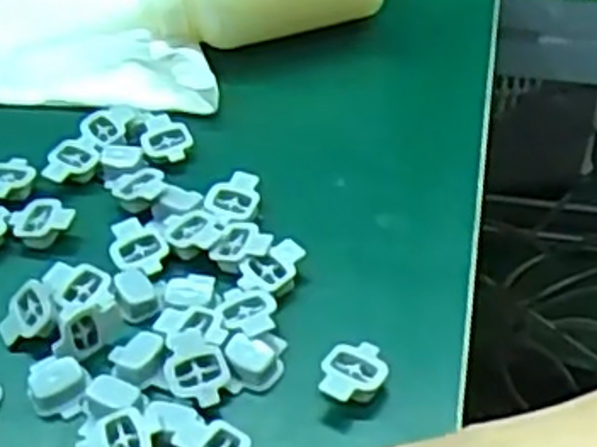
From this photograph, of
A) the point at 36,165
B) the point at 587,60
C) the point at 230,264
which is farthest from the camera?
the point at 587,60

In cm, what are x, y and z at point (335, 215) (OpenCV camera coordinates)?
(1.6, -0.4, 41.3)

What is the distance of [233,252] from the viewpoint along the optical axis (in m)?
0.392

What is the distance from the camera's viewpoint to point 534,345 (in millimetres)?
1295

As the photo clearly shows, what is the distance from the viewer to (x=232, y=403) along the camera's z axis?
0.349m

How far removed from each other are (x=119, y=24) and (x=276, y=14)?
0.077 metres

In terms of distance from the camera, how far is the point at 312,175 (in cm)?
43.0

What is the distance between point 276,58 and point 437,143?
9.8 centimetres

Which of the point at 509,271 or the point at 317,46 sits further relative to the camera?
the point at 509,271

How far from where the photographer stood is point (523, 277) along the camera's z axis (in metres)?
1.283

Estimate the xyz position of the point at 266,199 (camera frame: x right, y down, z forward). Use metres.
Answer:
(-0.013, -0.010, 0.415)

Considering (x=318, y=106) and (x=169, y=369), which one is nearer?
(x=169, y=369)

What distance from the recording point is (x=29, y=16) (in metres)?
0.496

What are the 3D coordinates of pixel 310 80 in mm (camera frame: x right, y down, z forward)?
(6, -69, 481)

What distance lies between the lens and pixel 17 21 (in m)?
0.495

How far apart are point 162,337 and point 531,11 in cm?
31.3

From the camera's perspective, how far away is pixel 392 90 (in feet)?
1.571

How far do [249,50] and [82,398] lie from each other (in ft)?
0.707

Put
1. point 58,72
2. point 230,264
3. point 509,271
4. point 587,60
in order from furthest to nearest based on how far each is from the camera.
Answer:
point 509,271 > point 587,60 > point 58,72 > point 230,264

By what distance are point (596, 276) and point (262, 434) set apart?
100.7cm

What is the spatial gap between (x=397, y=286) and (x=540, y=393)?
967 millimetres

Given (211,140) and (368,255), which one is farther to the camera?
(211,140)

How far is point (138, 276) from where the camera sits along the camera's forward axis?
0.385 m
